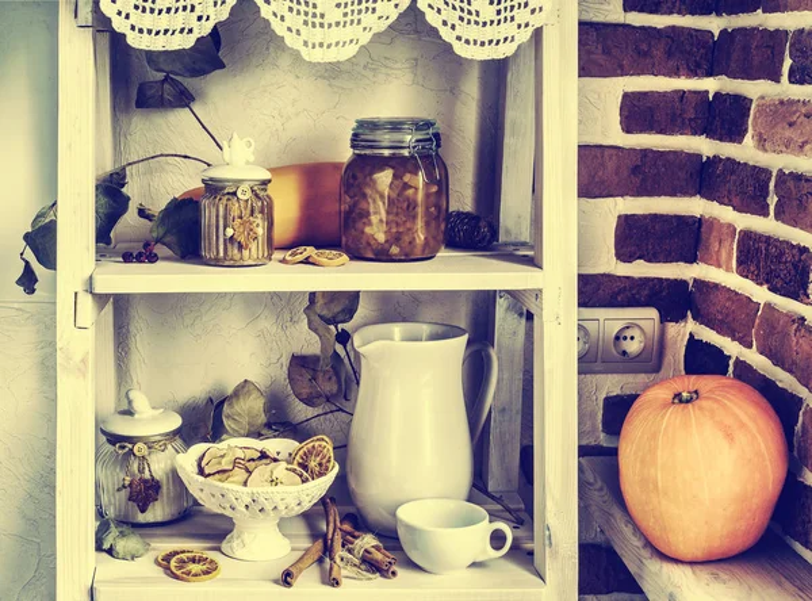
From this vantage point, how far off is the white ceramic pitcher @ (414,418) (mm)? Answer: roughly 1799 mm
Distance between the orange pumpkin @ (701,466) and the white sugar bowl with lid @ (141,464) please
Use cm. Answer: roughly 61.2 cm
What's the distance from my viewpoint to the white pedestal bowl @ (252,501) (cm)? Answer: roughly 172.5 cm
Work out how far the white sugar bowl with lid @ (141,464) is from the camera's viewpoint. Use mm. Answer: roughly 1813 mm
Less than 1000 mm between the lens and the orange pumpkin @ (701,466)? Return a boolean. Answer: false
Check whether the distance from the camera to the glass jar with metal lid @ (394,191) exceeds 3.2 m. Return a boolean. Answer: false
